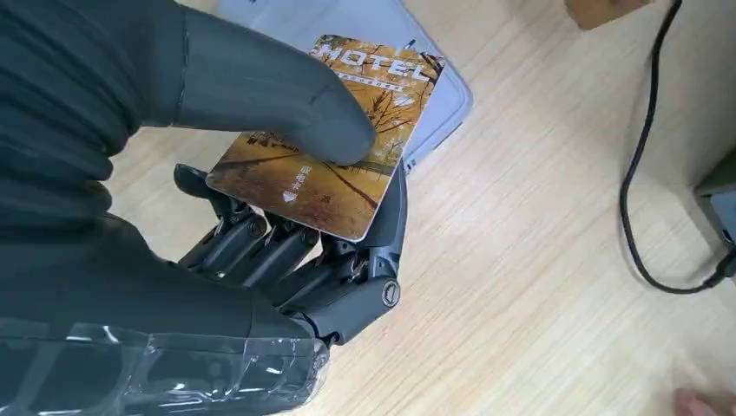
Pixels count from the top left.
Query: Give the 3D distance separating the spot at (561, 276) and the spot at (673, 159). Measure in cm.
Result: Estimated: 12.2 centimetres.
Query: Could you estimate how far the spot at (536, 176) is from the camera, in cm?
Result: Close to 25.4 centimetres.
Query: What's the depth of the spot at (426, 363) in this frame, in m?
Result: 0.255 metres or so.
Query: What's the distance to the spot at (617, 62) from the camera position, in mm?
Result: It's 256 millimetres away.
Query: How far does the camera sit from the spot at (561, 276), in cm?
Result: I'd say 26.9 centimetres.
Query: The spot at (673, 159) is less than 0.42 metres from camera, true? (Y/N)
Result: Y
